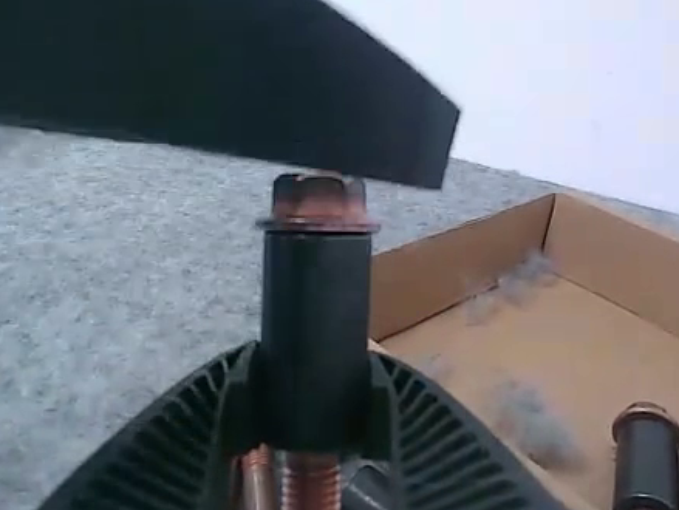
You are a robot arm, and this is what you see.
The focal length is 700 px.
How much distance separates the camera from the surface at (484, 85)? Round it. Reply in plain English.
The camera depth at the surface at (484, 85) is 45 centimetres.
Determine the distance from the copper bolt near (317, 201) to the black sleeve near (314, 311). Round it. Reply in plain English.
A string stretched from the copper bolt near (317, 201) to the black sleeve near (314, 311) would measure 2 centimetres.
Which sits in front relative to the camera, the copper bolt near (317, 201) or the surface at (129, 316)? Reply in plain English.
When the copper bolt near (317, 201) and the surface at (129, 316) are compared by distance to the camera, the closer is the copper bolt near (317, 201).
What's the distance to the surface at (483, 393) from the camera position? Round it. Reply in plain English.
The distance between the lens and the surface at (483, 393) is 26 centimetres.
